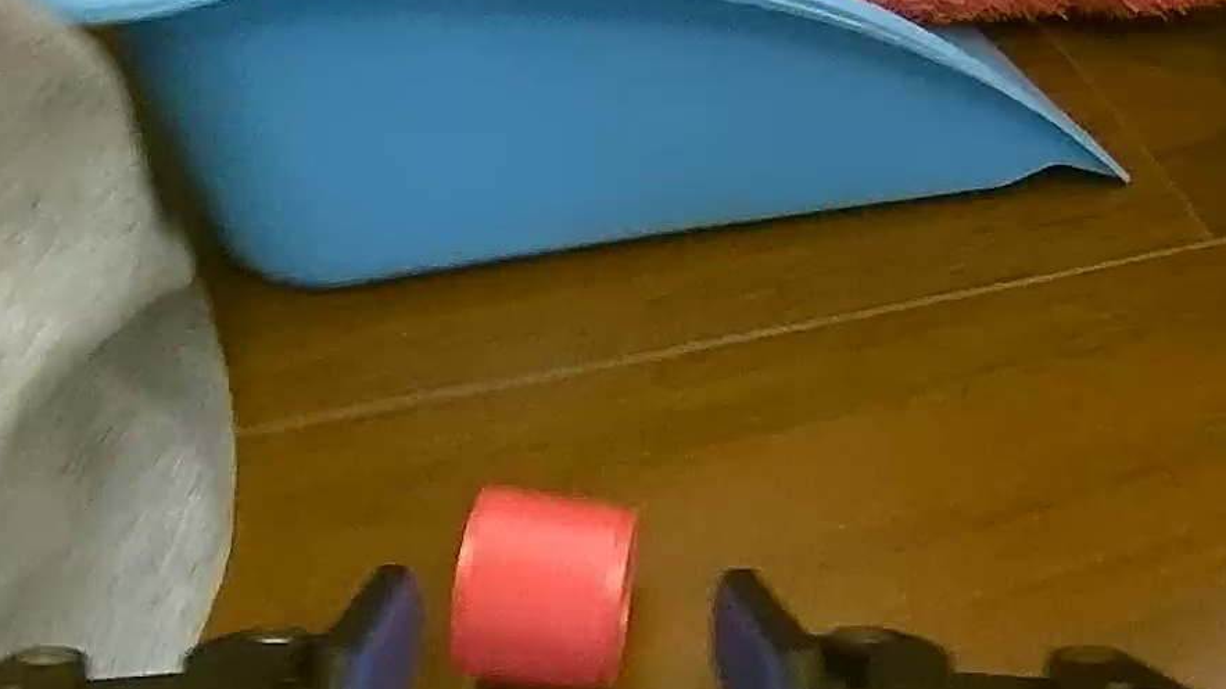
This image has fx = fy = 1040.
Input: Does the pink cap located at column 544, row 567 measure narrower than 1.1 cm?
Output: no
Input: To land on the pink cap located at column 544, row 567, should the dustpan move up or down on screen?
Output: down
